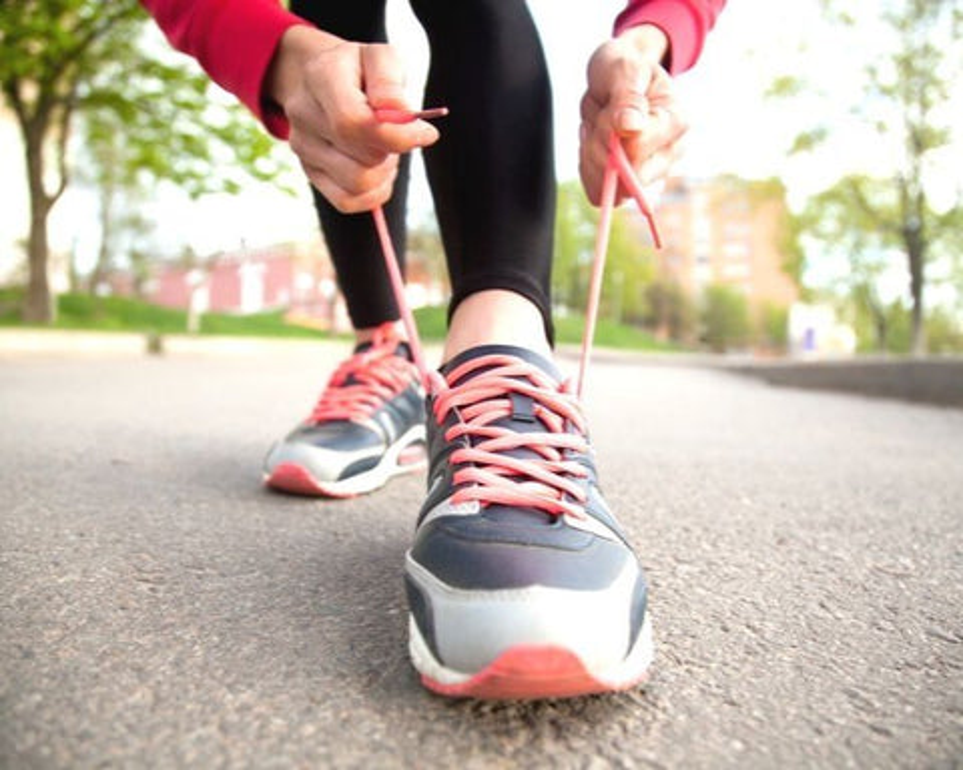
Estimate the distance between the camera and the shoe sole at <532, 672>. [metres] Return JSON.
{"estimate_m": 0.394}

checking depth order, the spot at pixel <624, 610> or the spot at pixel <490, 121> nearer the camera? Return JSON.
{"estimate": "spot at pixel <624, 610>"}

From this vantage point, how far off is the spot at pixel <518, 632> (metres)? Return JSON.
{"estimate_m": 0.409}

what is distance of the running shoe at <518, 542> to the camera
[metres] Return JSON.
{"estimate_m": 0.447}

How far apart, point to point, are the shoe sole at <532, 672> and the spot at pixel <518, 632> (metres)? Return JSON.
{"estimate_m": 0.020}

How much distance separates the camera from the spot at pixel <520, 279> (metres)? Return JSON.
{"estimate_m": 0.584}

